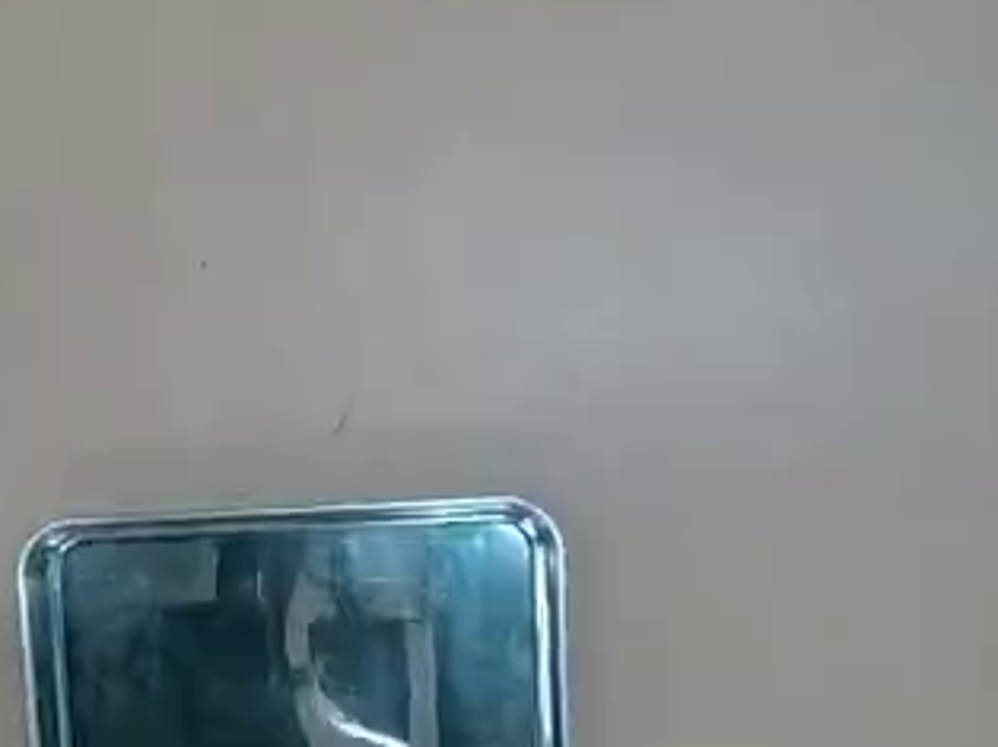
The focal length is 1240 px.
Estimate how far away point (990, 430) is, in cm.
60.0
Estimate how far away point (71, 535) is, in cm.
60.9
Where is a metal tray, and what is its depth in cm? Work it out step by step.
Location: (297, 707)
Opposite edges: (31, 719), (565, 700)
Span in the image = √((565 − 31)² + (719 − 700)²) = 534 px
True span ≈ 26.8 cm
Depth = focal length × true span / span in the image = 1240 × 26.8 / 534 = 62.2 cm
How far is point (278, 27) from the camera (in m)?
0.591
